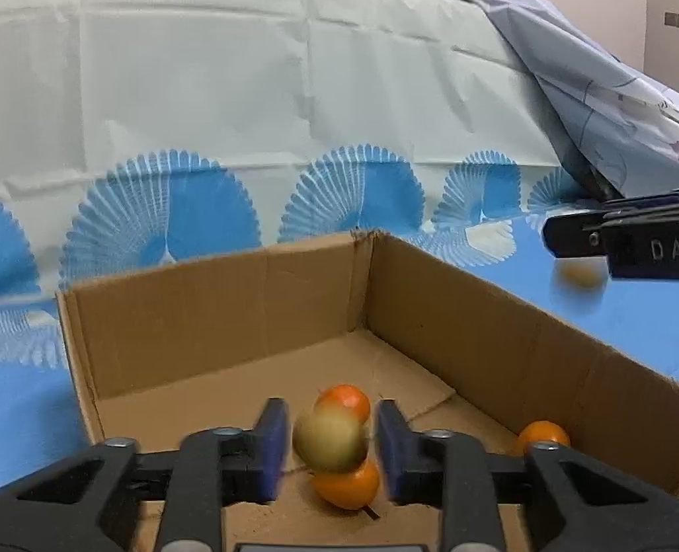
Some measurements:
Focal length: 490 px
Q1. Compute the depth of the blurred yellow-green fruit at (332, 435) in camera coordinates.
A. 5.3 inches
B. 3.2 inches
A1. A

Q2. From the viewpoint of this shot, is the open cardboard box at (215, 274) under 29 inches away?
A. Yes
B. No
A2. A

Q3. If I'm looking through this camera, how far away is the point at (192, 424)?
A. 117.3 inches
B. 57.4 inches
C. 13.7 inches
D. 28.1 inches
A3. C

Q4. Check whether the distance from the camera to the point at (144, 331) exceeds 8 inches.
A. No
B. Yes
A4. B

